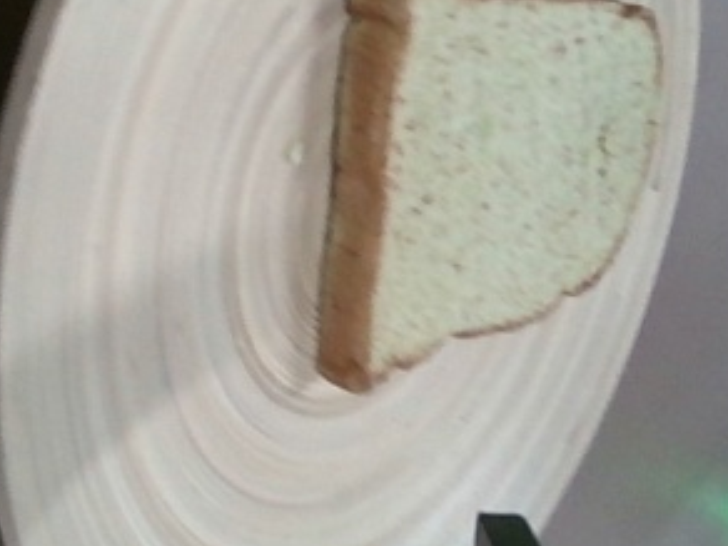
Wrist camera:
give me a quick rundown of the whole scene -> A slice of bread with a brown crust lies on a pale, ridged plate, with a small crumb next to it. The plate fills most of the view, with a greyish-purple surface to the right. A dark tip pokes in at the bottom edge, probably part of the gripper.
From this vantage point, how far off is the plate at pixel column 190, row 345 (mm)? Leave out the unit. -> 239
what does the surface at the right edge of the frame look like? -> plain greyish-purple surface
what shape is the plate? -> It's round with concentric ridges, though it looks oval from this angle.
